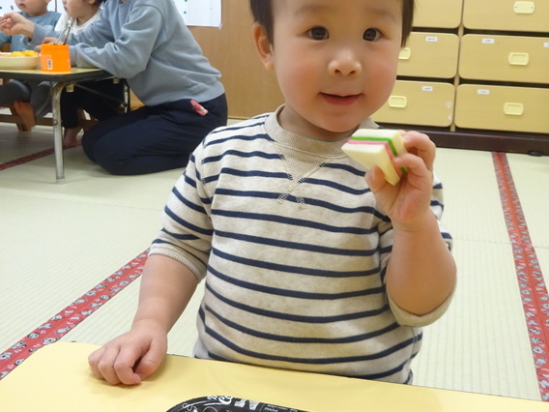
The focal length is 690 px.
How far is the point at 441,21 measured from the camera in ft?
11.0

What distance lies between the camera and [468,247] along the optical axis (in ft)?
6.40

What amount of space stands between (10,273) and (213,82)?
1450 millimetres

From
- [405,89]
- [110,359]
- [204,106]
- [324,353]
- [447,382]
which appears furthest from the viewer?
[405,89]

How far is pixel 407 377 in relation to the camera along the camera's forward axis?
0.69 meters

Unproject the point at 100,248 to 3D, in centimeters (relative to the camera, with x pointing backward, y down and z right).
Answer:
(-191, 11, -47)

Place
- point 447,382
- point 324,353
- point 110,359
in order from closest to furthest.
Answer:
point 110,359, point 324,353, point 447,382

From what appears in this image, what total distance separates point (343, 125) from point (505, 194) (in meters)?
2.10

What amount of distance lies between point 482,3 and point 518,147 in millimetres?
736

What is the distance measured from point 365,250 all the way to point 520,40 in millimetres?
3015

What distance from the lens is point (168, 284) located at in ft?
2.25

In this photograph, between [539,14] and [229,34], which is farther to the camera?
[229,34]

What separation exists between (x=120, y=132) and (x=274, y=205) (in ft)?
7.19

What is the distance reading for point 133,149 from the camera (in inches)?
106

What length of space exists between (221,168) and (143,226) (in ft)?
4.81

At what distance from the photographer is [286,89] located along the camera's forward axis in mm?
590

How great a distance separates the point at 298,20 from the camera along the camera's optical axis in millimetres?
562

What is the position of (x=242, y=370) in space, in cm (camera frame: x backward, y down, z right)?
(-53, 12, -2)

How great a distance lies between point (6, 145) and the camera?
3.35 meters

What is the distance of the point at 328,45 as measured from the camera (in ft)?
1.81

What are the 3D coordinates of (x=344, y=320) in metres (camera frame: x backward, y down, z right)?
(-0.63, 0.10, 0.06)

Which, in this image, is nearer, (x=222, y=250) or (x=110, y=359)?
(x=110, y=359)

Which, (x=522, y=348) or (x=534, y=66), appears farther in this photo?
(x=534, y=66)
